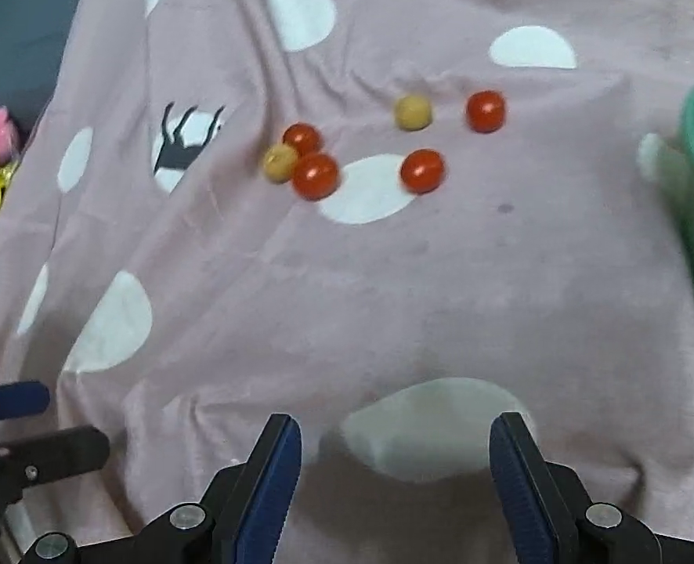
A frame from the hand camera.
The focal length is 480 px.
Does the gap between the lens and pixel (x=556, y=320) exceed 30 cm? (Y/N) -> N
From this vantage point, how far off is pixel (x=649, y=397)? -> 13.6 cm
From the camera's point of view, is pixel (x=79, y=276) or pixel (x=621, y=366) farther away? -> pixel (x=79, y=276)
please estimate depth for pixel (x=92, y=311) -> 29.3 cm
Estimate the distance from the camera to pixel (x=619, y=58). -> 31.0 cm
How far off is pixel (x=236, y=439) from whoever took this picture? -> 17.3 cm
If you stretched a string from pixel (x=621, y=366) straight to pixel (x=79, y=276), how long would it be? -> 34.0 cm
Can you estimate how far pixel (x=619, y=58) is from pixel (x=556, y=320)? -> 26.2 cm
